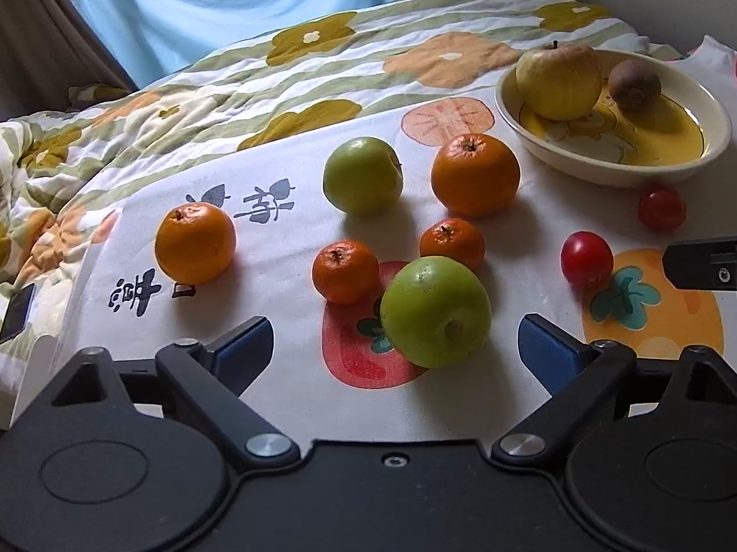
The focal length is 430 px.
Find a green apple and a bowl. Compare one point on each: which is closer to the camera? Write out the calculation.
Green apple: pixel (436, 314), depth ≈ 18.4 cm
Bowl: pixel (609, 147), depth ≈ 29.7 cm
Comparison: 18.4 < 29.7
Closer to the camera: green apple
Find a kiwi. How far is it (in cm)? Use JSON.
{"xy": [635, 88], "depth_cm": 30.2}
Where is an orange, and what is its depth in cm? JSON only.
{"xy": [196, 238], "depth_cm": 25.9}
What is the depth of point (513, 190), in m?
0.267
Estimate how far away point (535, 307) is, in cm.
22.2
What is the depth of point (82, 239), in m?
0.700
